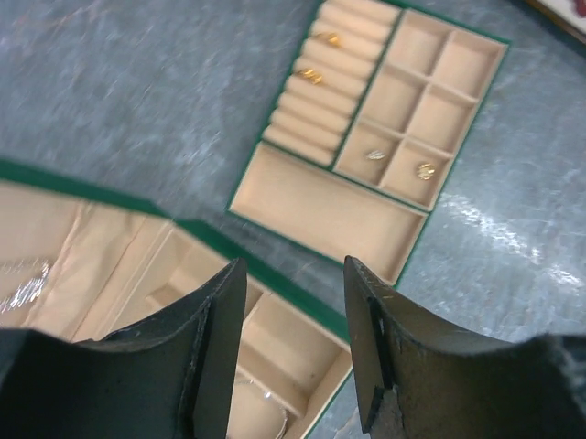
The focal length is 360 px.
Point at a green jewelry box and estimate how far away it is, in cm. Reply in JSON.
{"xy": [377, 105], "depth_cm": 30.3}
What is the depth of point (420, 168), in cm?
29.8
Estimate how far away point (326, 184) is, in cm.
31.0
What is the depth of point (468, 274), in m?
0.30
